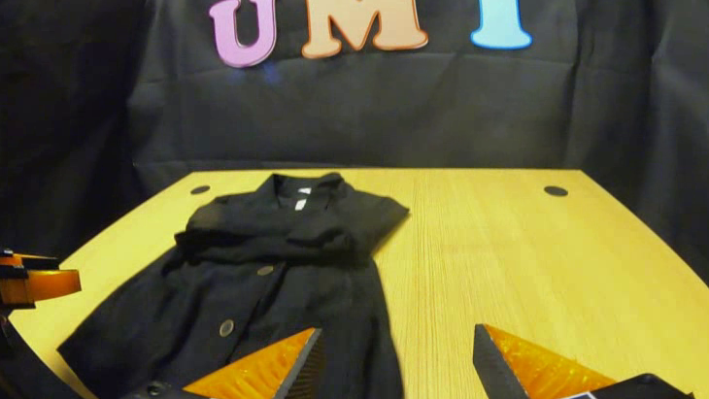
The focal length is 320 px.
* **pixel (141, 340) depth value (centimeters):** 25.2
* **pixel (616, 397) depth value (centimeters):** 5.1
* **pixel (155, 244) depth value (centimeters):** 48.0
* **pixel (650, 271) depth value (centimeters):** 30.2
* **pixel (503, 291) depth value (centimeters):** 32.8
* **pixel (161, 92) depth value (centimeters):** 103.7
